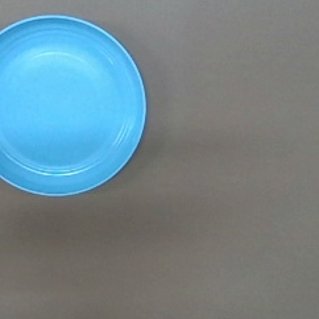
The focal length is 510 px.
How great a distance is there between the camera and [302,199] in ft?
2.049

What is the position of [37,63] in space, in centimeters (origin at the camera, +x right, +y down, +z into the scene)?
(-13.2, -10.3, 53.7)

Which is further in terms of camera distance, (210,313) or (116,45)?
(210,313)

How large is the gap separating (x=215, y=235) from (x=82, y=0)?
1.018 ft

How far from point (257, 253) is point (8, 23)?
0.394 metres

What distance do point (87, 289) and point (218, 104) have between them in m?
0.269

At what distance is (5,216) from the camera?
0.584 metres

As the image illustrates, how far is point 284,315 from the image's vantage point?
664 millimetres

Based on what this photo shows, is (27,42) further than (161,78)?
No

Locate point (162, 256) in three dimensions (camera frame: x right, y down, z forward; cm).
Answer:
(0.2, 11.5, 62.2)

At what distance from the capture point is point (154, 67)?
562 millimetres

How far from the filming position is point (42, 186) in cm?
55.9

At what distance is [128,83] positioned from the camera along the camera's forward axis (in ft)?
1.795

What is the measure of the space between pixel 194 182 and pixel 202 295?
146 millimetres

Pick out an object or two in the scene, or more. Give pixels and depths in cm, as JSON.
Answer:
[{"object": "blue plate", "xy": [53, 103], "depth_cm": 55.0}]

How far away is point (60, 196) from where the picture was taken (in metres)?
0.586

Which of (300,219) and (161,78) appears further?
(300,219)

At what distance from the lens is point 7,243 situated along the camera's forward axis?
593 millimetres
